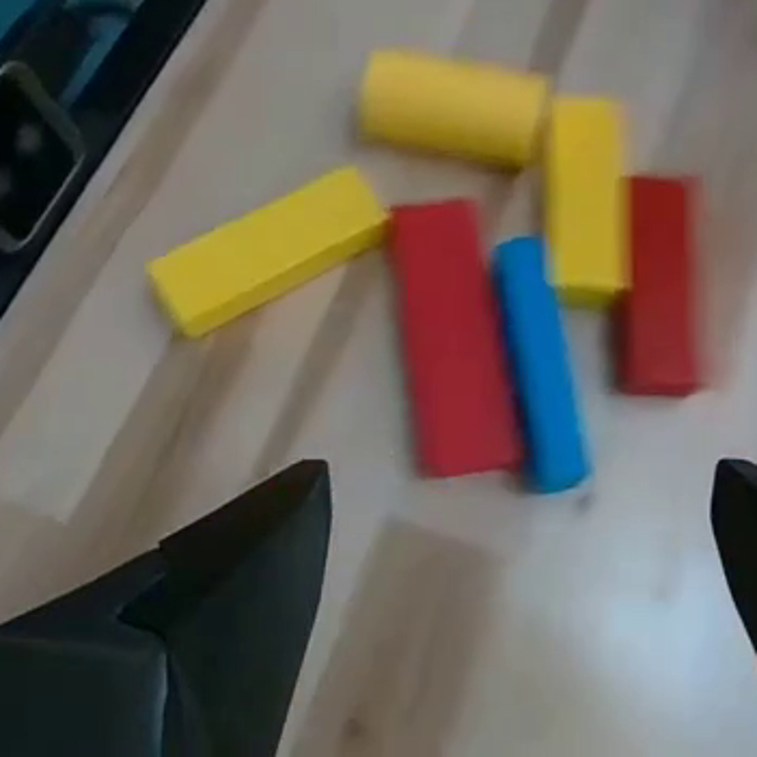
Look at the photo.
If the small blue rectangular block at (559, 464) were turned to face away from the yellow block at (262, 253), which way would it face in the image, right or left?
right
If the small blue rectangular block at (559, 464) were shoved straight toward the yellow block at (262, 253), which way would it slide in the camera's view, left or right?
left
